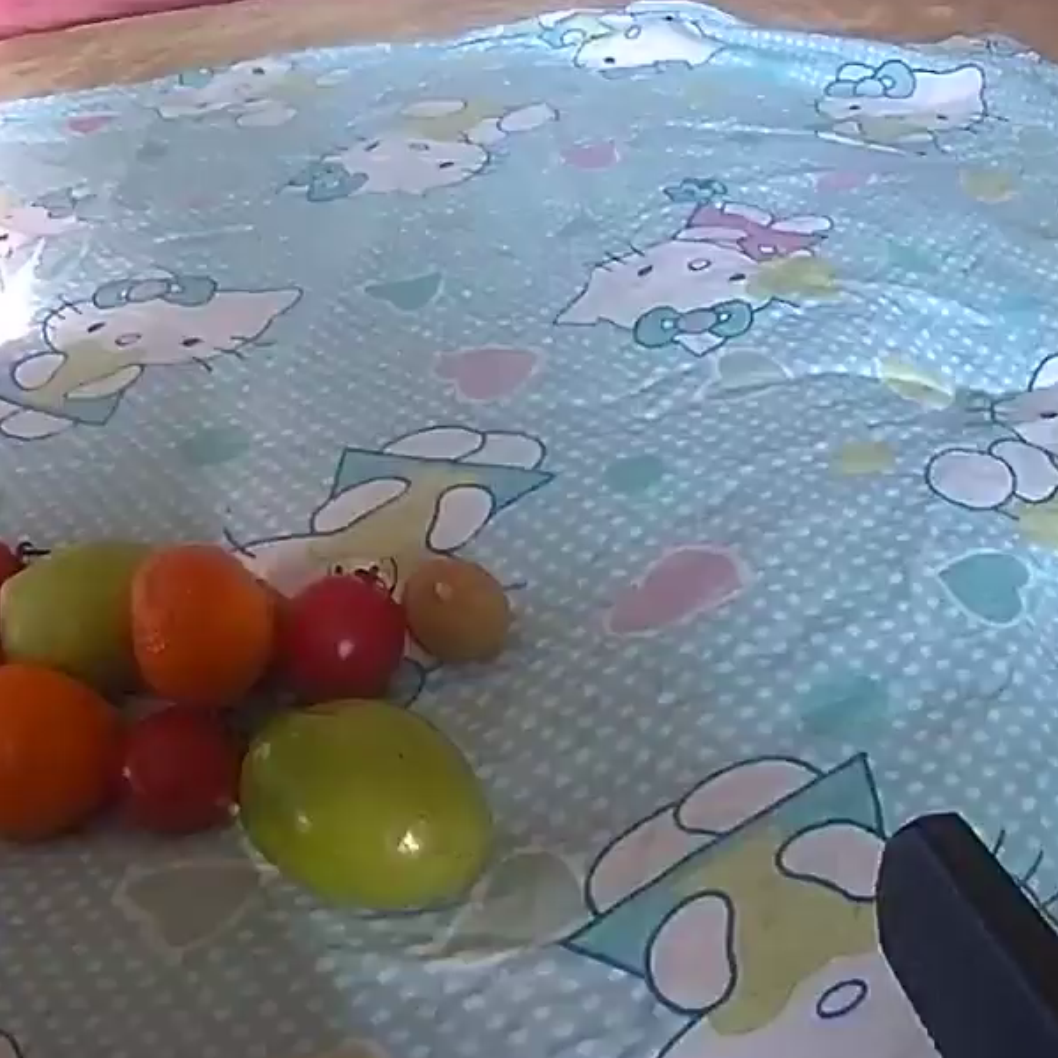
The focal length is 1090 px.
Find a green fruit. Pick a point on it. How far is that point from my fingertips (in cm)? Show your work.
Where the fingertips would meet: pixel (444, 810), depth ≈ 12.9 cm
Green fruit: pixel (362, 802), depth ≈ 20.8 cm
Ahead = object depth − fingertip depth = 20.8 − 12.9 = 7.9 cm
Right of the fingertips ≈ -1.5 cm
Down from the fingertips ≈ 2.1 cm
Straight-line distance = √(ahead² + right² + down²) = √(7.9² + (-1.5)² + 2.1²) = 8.3 cm
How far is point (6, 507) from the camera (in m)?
0.326
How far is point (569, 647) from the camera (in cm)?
26.1
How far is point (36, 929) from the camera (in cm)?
21.6
